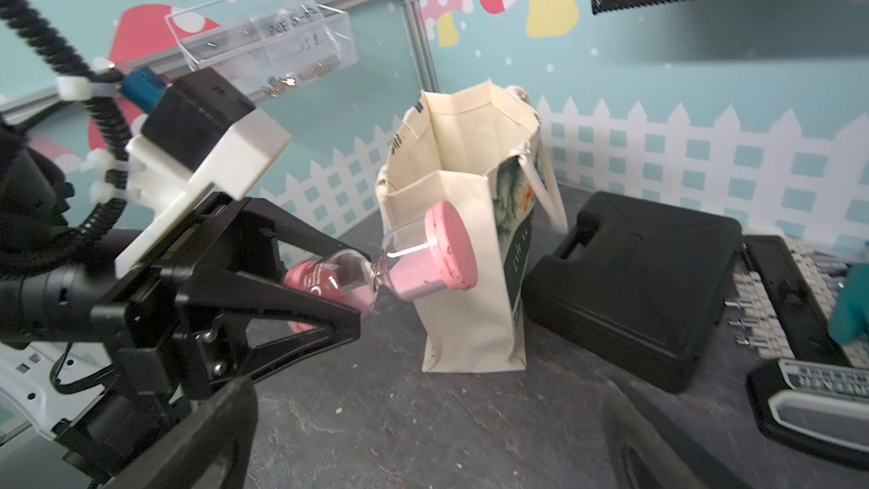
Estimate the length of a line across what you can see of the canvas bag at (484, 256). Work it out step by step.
Real size ≈ 36.9 cm
Edge pixels: (441, 93), (514, 369)
Size in pixels = sqrt((514 - 441)^2 + (369 - 93)^2) = 285 px
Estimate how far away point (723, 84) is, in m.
0.487
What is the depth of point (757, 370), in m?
0.354
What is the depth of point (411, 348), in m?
0.503
